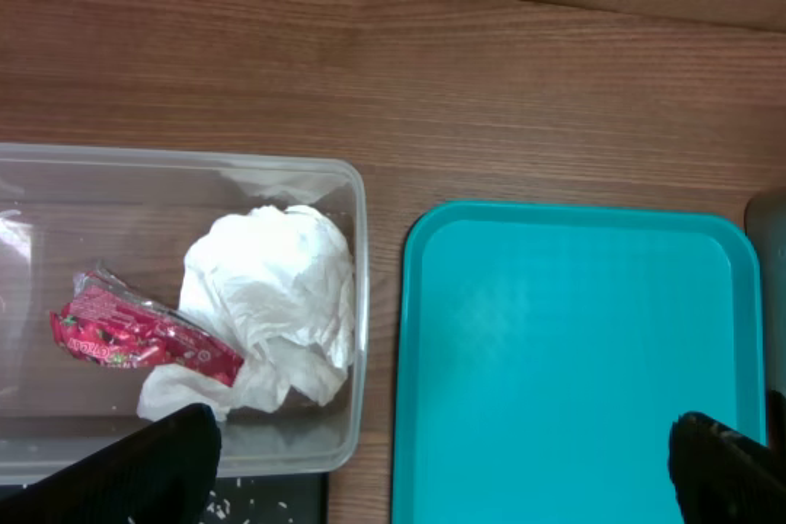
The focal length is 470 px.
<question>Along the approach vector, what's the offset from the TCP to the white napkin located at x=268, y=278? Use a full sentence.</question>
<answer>Along the tool axis, the white napkin located at x=268, y=278 sits beyond the tool tip by 23.6 centimeters.</answer>
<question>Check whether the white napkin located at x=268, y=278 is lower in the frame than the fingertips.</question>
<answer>No.</answer>
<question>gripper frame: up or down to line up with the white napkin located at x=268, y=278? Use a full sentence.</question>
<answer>In the gripper's own frame, the vertical direction toward the white napkin located at x=268, y=278 is down.</answer>
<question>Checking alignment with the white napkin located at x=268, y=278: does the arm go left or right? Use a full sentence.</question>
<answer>From the hand's current position, the white napkin located at x=268, y=278 is to the left.</answer>
